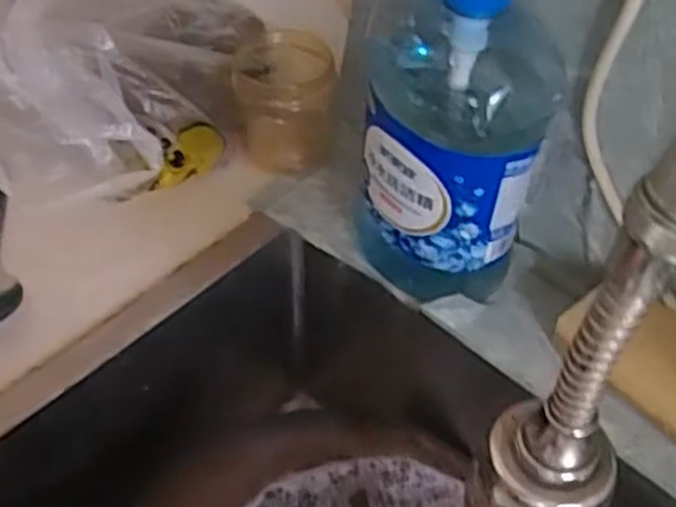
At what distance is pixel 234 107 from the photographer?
64.8 centimetres

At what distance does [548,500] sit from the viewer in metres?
0.273

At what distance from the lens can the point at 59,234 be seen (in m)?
0.589

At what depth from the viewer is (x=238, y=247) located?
0.596 m

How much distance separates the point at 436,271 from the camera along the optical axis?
1.774 feet

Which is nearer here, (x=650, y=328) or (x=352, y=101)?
(x=650, y=328)

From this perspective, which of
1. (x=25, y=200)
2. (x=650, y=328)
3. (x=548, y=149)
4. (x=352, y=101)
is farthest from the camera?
(x=352, y=101)

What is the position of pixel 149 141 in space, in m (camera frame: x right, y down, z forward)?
(-0.121, -0.072, 0.550)

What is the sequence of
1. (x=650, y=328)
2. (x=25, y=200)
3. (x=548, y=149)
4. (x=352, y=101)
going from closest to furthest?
(x=650, y=328)
(x=548, y=149)
(x=25, y=200)
(x=352, y=101)

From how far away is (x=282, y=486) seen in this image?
24.77 inches

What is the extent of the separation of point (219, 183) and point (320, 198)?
0.081 meters

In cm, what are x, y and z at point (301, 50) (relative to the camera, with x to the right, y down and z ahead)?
(-2.7, -15.2, 63.5)

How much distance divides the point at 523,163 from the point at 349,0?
19.9 centimetres

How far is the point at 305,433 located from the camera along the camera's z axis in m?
0.636

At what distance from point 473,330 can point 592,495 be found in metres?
0.297

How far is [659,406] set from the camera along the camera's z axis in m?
0.475

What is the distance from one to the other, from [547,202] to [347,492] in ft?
0.863

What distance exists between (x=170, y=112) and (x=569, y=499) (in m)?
0.402

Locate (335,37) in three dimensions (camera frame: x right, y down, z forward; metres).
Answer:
(-0.001, -0.159, 0.624)

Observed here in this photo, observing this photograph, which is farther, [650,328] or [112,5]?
[112,5]

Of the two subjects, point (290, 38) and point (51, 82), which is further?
point (290, 38)

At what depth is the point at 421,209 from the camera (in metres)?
0.500

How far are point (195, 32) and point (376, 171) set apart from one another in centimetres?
21.3
